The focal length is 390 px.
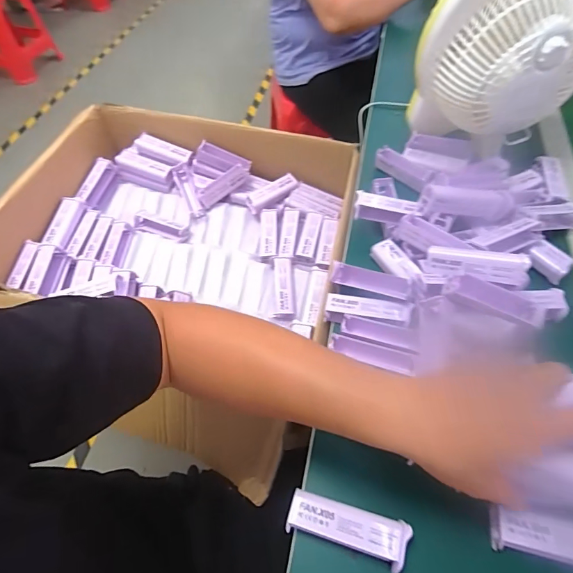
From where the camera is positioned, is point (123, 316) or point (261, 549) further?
point (261, 549)

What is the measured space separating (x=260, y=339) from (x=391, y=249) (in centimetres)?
26.1

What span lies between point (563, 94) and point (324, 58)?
0.766 meters

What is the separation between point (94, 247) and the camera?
0.670 metres

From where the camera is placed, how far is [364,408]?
295mm

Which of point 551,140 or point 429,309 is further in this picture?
point 551,140

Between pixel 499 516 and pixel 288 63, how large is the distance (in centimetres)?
124.0

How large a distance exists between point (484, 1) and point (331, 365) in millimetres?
516

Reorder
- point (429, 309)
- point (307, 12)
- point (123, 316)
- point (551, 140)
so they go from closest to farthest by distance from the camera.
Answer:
point (123, 316), point (429, 309), point (551, 140), point (307, 12)

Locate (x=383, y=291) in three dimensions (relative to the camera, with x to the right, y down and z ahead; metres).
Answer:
(0.117, 0.006, 0.472)

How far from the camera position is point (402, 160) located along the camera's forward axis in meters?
0.620

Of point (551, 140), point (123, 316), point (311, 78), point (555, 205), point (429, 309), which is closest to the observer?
point (123, 316)

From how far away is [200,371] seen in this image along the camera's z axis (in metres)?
0.323

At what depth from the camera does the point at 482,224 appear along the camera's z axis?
523 mm

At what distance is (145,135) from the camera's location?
744mm

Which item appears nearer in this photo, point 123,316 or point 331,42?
point 123,316

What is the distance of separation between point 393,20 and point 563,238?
2.479 ft

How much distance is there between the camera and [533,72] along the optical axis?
510 millimetres

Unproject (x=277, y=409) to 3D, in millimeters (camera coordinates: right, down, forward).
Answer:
(-7, 99, 313)

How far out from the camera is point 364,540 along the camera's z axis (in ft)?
1.070

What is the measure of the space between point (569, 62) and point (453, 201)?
0.775 feet

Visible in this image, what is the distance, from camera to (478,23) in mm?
502

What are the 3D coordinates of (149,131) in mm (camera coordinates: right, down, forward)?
(-266, -301, 757)
